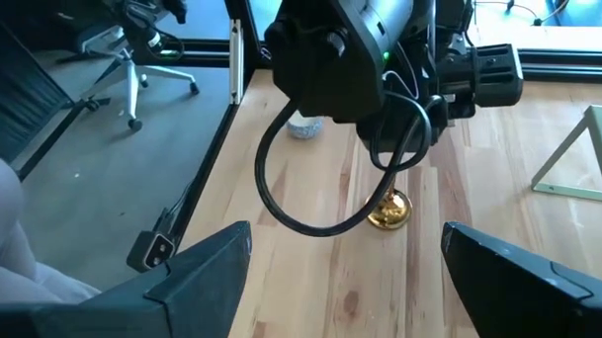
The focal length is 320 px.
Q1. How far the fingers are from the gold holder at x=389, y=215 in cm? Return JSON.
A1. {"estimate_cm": 35.3}

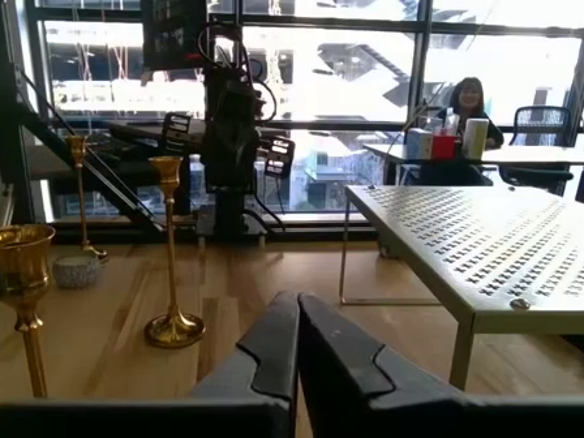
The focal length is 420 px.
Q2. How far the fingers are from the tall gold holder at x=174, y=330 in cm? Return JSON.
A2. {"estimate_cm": 37.4}

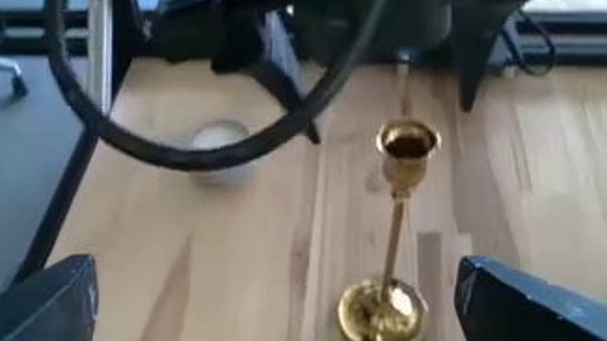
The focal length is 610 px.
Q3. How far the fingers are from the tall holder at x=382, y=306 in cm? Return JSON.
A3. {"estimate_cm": 37.1}

